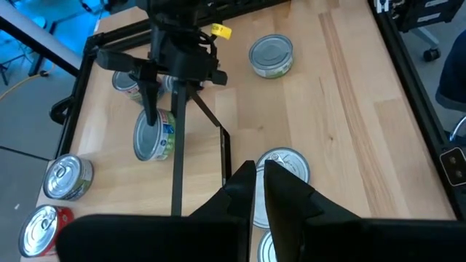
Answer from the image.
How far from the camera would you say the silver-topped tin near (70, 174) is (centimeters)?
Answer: 43.0 cm
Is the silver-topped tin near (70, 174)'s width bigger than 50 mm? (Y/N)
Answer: Y
